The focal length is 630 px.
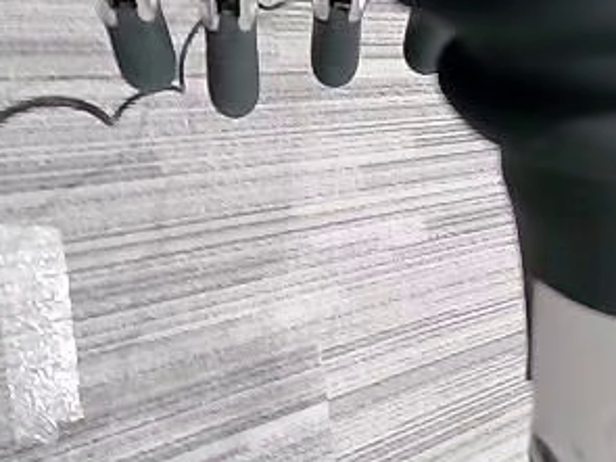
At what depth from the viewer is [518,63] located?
6.3 centimetres

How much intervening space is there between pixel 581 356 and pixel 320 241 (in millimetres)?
622

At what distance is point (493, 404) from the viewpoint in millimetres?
826

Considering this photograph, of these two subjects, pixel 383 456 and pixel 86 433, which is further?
pixel 383 456

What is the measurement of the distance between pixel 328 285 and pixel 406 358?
0.461 ft

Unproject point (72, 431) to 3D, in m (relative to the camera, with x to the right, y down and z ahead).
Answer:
(-0.208, 0.177, 0.577)

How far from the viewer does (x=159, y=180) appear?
622 mm

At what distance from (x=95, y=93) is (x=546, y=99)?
0.585 metres

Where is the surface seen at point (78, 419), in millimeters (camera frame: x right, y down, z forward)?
(-204, 167, 580)

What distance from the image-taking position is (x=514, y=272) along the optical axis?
85.5cm

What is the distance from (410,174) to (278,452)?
0.355 m

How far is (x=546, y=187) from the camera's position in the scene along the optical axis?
70 millimetres

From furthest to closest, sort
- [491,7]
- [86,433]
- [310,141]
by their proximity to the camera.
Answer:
1. [310,141]
2. [86,433]
3. [491,7]

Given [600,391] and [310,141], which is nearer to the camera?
[600,391]

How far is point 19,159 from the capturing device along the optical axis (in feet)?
1.846

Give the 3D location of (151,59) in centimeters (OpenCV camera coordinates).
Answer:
(-3.9, -4.3, 16.1)

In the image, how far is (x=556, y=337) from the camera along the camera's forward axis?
8.6cm

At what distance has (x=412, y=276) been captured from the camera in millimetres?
768

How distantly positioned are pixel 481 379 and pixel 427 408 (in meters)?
0.096

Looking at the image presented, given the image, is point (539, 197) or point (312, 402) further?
point (312, 402)

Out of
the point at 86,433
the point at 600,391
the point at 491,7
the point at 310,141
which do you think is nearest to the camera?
the point at 491,7

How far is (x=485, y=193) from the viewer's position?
0.833m

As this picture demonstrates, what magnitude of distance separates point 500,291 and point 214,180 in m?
0.424
